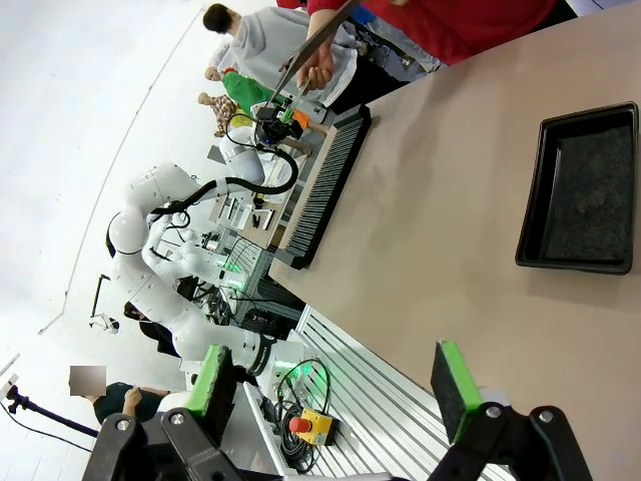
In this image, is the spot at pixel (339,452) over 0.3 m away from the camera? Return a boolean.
True

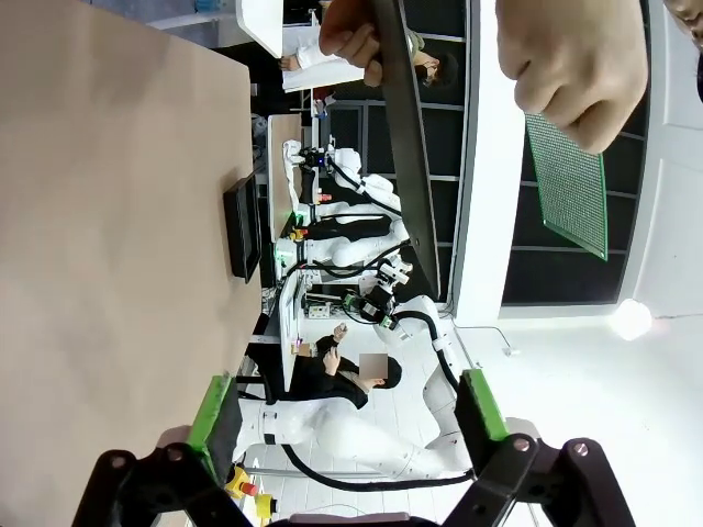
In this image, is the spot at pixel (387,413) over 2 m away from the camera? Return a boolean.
True

